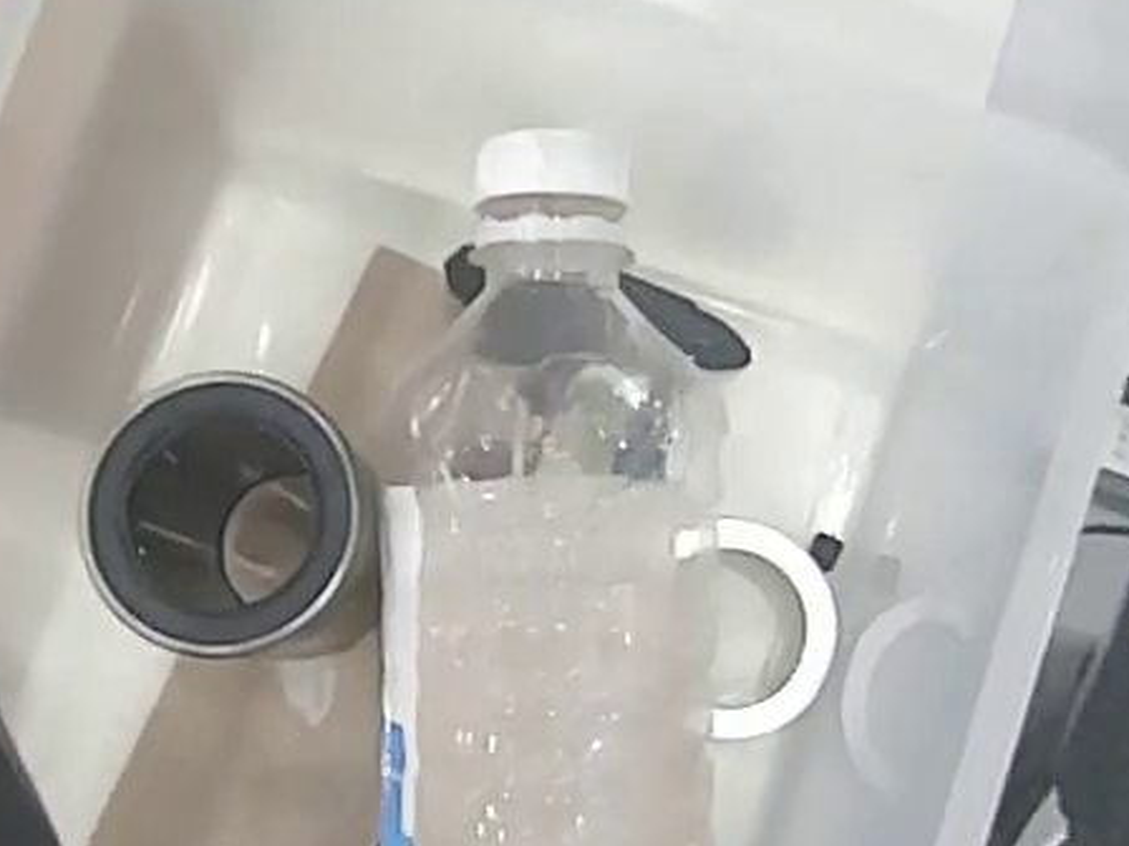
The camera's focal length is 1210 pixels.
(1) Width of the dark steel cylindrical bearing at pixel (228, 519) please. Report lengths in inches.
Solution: 2.1 in
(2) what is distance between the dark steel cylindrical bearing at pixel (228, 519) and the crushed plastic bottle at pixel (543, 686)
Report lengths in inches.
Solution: 3.0 in
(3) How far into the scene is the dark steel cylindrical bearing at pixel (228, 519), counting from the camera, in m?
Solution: 0.242 m
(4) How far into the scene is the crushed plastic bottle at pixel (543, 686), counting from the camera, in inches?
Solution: 8.1 in
